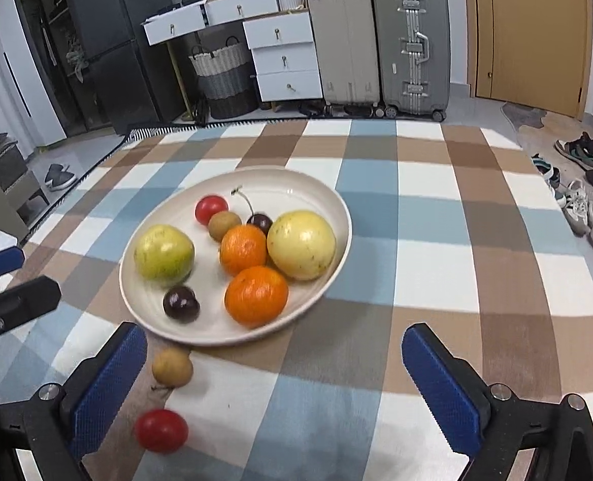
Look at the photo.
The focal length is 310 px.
Between the spot at pixel (483,162) and the spot at pixel (61,140), what's the distance (meters)? Answer in a sentence. The vector from the spot at pixel (483,162) to the spot at pixel (61,140) has a length of 3.34 metres.
How far is the spot at pixel (483,162) from me, looking through this camera (meters)? Answer in a sentence. The camera is separated from the spot at pixel (483,162) by 0.28 metres.
Depth to the spot at pixel (175,278), please. [meters] Answer in a sentence. Along the camera's viewing axis, the spot at pixel (175,278) is 0.20 metres out.
How much is the distance from the spot at pixel (129,123) to the spot at pixel (531,134) (meters)? Answer in a sentence. A straight line from the spot at pixel (129,123) to the spot at pixel (531,134) would be 2.71 metres long.
